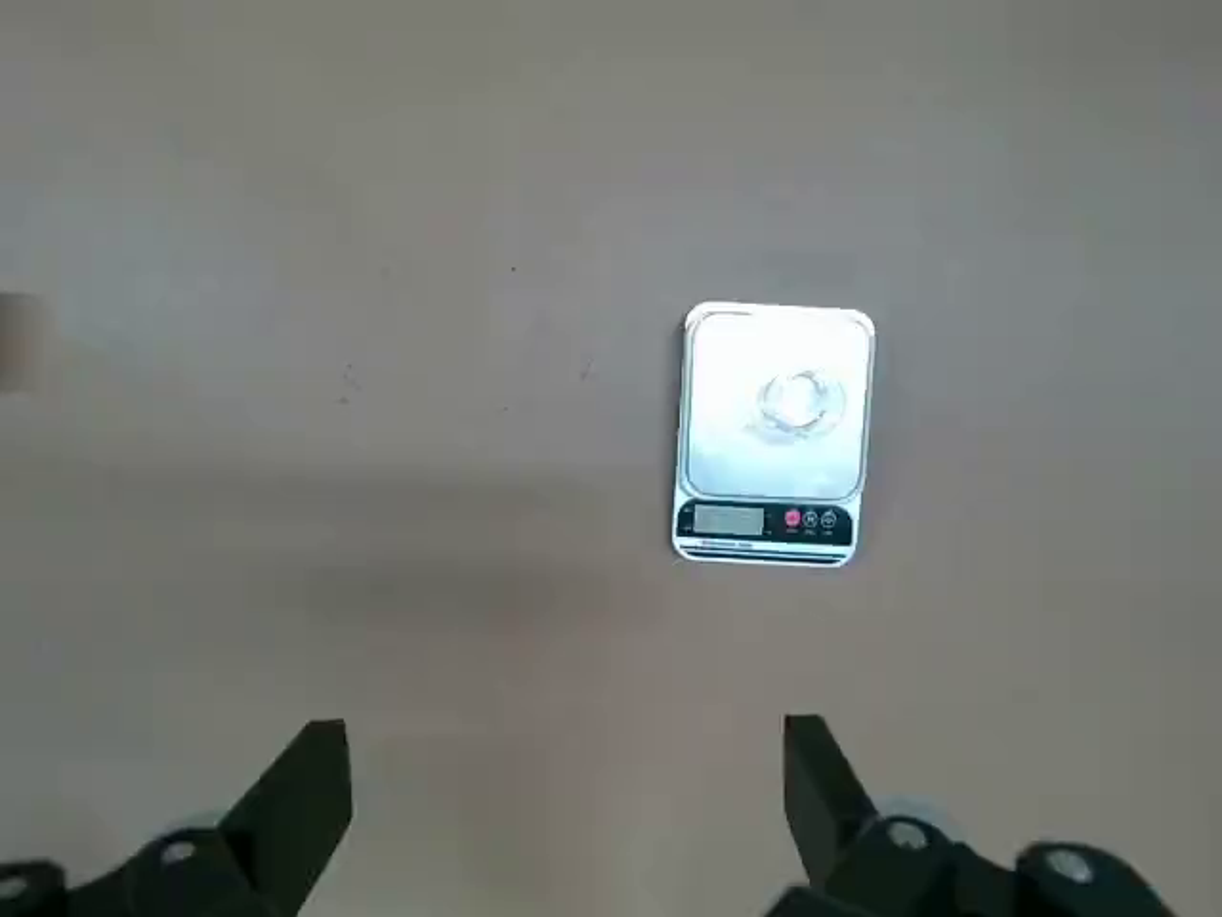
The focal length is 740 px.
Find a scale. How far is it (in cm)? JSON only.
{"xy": [774, 411], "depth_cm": 56.9}
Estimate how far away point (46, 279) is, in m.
0.596
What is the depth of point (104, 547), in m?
0.619
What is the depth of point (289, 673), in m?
0.629
